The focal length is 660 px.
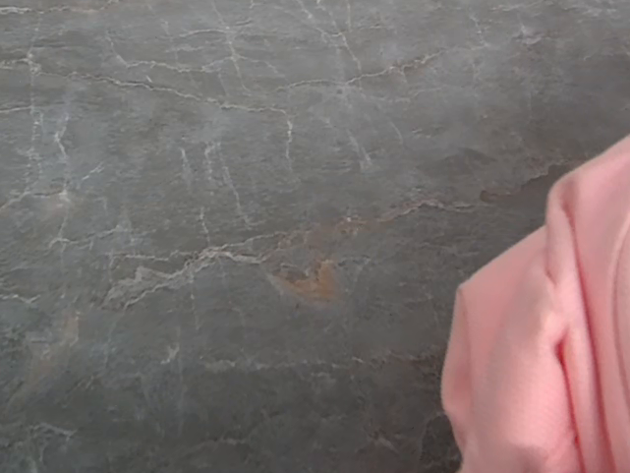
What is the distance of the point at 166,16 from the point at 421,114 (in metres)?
0.110

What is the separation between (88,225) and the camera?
0.209 metres

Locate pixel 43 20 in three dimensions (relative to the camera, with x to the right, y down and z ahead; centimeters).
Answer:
(-11.1, -8.3, 24.8)

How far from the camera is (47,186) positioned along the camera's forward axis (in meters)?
0.212

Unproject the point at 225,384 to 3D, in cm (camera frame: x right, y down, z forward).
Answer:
(-2.8, 3.9, 19.8)

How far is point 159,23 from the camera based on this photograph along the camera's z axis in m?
0.260

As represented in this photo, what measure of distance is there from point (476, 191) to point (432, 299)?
0.047 metres

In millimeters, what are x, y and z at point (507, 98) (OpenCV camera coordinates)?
(75, -54, 278)

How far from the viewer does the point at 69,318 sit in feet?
0.637

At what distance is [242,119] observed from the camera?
243 mm

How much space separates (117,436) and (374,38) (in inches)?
7.09

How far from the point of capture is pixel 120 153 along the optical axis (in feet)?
0.736

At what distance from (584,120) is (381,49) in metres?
0.083

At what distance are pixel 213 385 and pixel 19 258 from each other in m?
0.071

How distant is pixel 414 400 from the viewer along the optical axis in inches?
8.34

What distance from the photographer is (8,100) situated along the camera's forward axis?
22.5cm

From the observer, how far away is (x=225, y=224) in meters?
0.221
